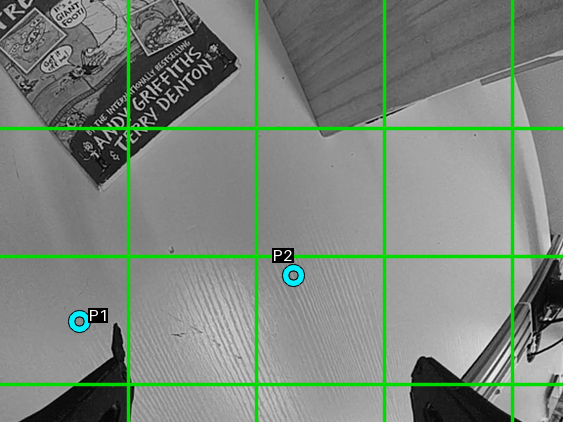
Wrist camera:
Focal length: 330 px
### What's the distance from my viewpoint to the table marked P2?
Approximately 0.272 meters.

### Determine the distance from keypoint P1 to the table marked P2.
Straight line: 0.171 meters.

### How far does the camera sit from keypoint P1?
I'd say 0.191 meters.

